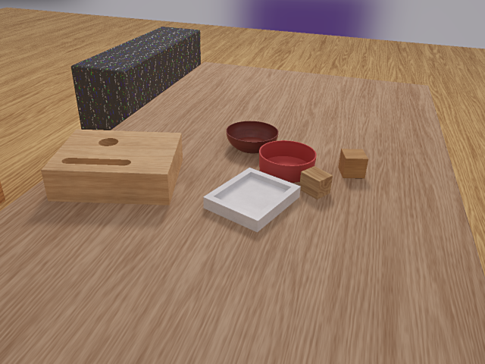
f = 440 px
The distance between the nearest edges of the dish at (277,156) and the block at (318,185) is 11 millimetres.
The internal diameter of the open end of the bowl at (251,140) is 84 millimetres.
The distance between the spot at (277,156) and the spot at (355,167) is 126 millimetres.
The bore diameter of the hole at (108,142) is 28 millimetres.
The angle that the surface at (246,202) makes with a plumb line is 90°.
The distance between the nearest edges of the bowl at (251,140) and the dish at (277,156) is 6 millimetres.
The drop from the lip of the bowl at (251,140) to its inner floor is 24 millimetres.
